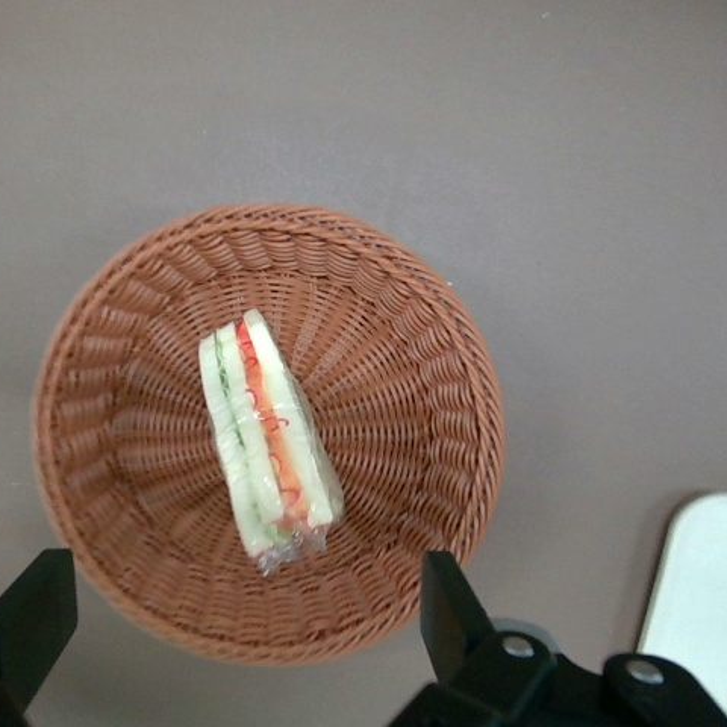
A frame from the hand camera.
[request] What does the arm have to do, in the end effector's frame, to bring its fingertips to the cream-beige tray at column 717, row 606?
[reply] 317 mm right, 158 mm down and 233 mm forward.
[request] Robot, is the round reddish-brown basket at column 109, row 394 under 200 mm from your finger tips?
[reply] No.
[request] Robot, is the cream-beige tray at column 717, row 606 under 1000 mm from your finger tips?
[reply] Yes.
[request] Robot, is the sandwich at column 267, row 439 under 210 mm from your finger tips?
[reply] Yes.
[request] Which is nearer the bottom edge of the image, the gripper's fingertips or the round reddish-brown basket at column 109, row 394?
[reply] The gripper's fingertips.
